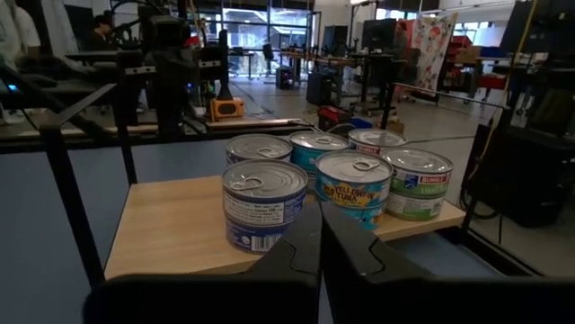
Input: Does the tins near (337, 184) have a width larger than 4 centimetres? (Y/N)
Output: Y
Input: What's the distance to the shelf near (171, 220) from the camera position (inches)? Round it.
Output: I'd say 13 inches.
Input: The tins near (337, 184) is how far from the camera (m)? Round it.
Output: It's 0.30 metres away.
